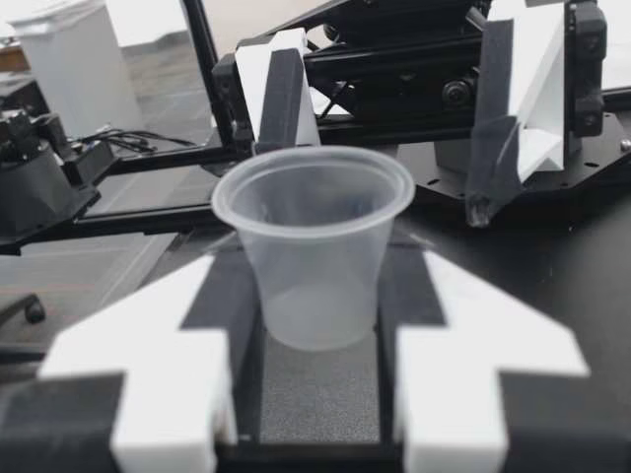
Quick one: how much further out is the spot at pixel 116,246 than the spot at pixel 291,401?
about 2.29 m
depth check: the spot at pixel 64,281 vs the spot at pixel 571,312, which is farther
the spot at pixel 64,281
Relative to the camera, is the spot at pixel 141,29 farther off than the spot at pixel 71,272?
yes
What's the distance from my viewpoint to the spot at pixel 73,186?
about 0.75 m
